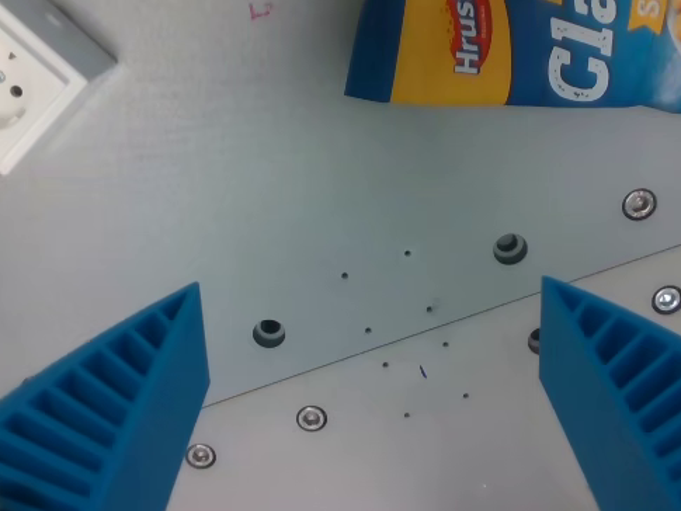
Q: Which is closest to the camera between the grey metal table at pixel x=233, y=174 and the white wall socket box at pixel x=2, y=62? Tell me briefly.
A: The white wall socket box is in front.
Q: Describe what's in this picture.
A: Two blue ribbed gripper fingers are over a grey surface with holes and bolts, with a blue and yellow snack bag at the top right and part of a white socket-like box at the top left.
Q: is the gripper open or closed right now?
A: Open, fingers wide apart.
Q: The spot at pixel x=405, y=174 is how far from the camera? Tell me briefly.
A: Approximately 437 millimetres.
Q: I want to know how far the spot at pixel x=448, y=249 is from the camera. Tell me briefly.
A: Estimated at 454 millimetres.
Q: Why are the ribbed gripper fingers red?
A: They aren't red, the ribbed fingers are blue.
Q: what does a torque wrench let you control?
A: It lets you tighten a fastener to a set torque.
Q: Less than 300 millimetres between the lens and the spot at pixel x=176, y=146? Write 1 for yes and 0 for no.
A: 0
